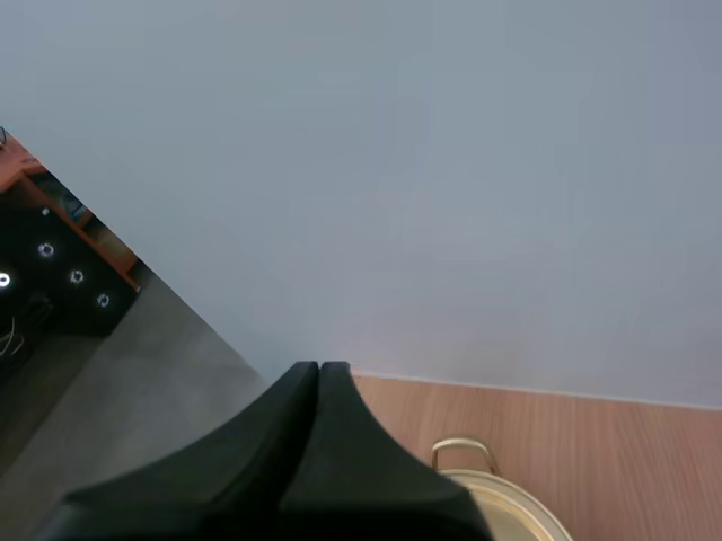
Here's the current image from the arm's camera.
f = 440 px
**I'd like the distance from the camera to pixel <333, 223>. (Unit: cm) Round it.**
It's 32cm away.

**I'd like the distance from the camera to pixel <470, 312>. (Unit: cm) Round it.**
It's 37cm away.

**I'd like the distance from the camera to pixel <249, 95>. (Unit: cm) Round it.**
It's 25cm away.

